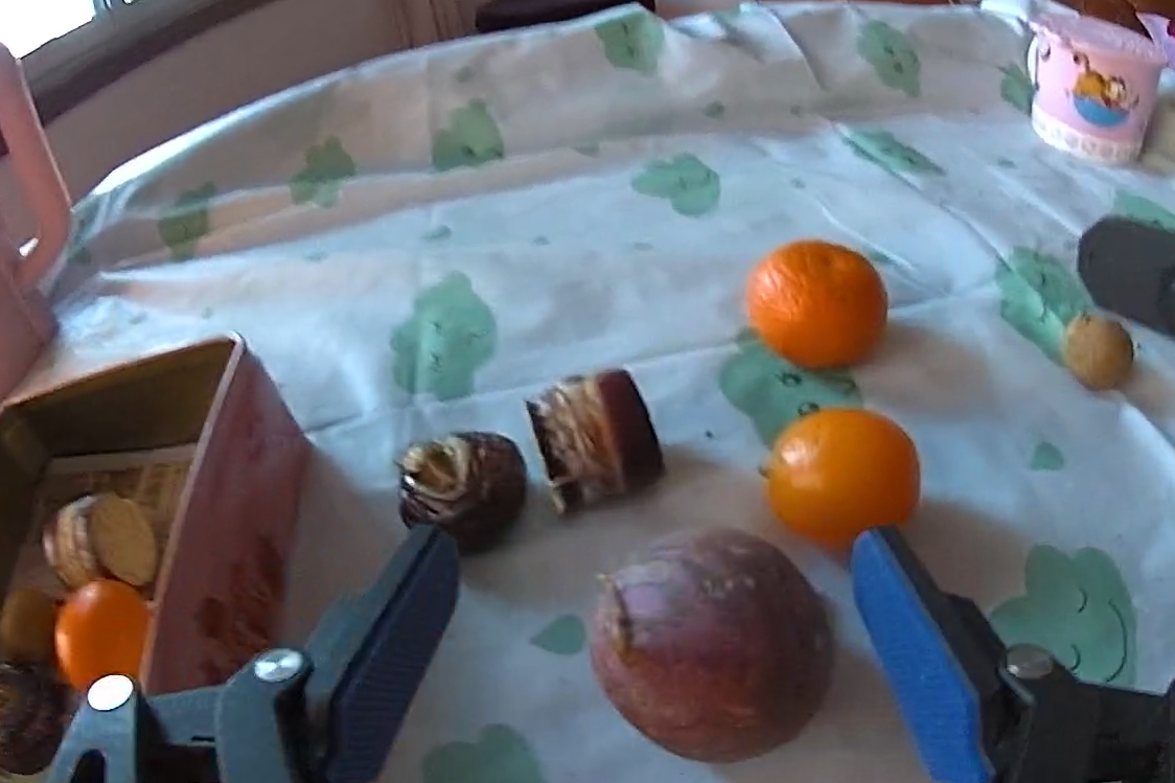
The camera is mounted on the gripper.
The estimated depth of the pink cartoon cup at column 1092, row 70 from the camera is 30 cm.
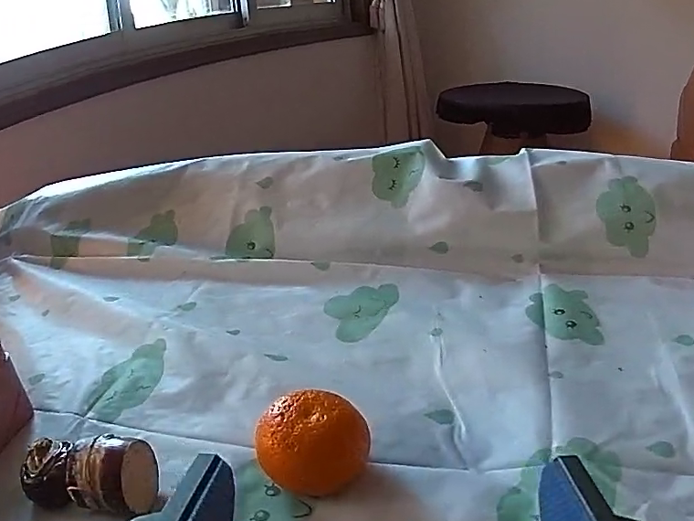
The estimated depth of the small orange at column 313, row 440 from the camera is 21 cm.
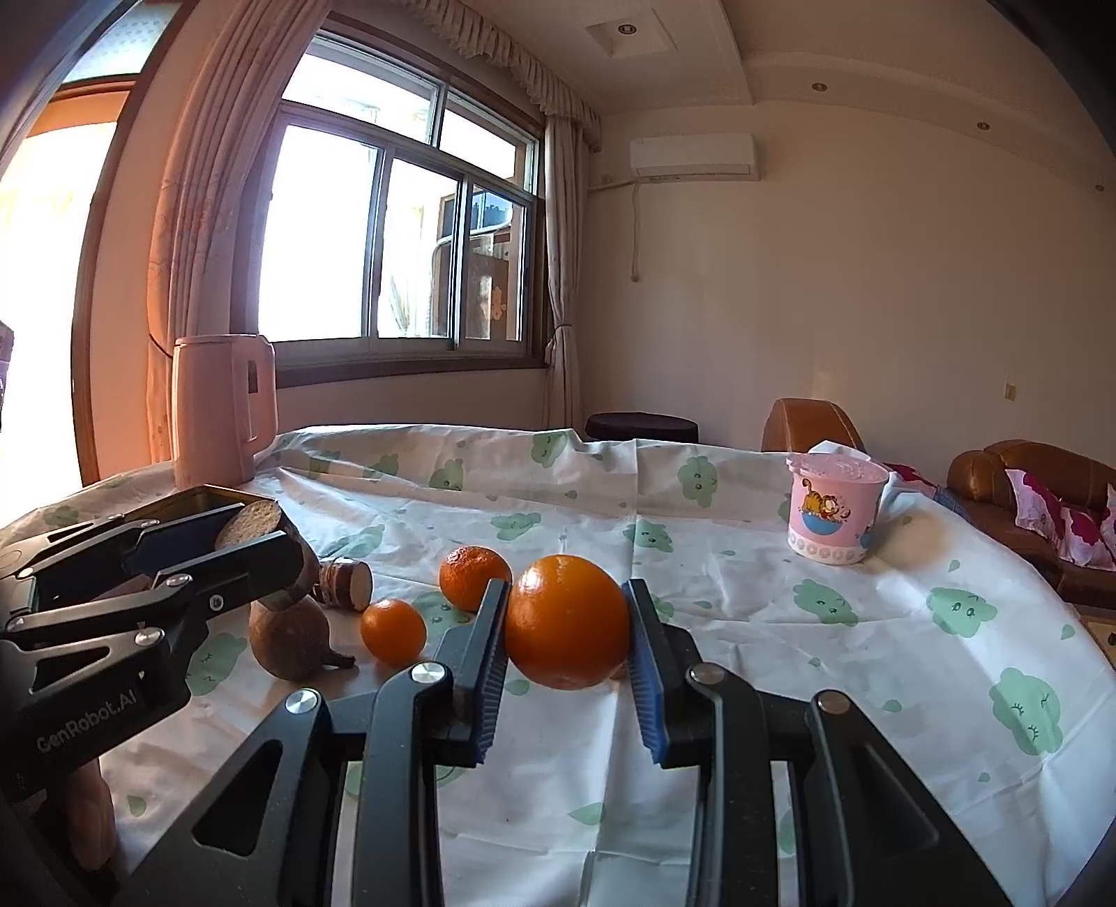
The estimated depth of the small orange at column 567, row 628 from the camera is 9 cm.
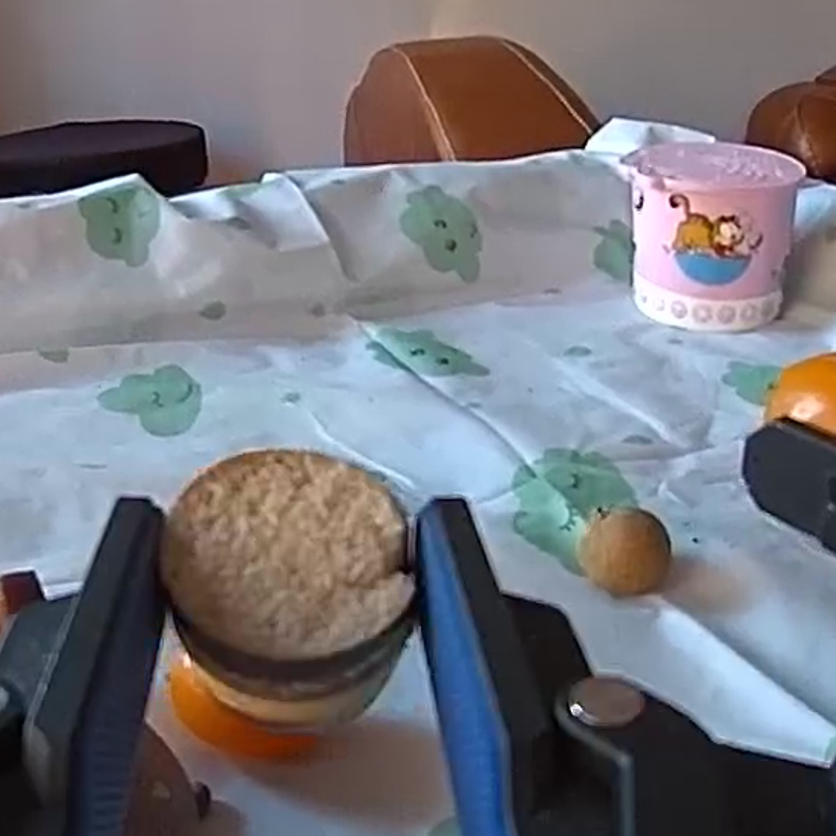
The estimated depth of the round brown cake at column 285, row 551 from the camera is 11 cm.
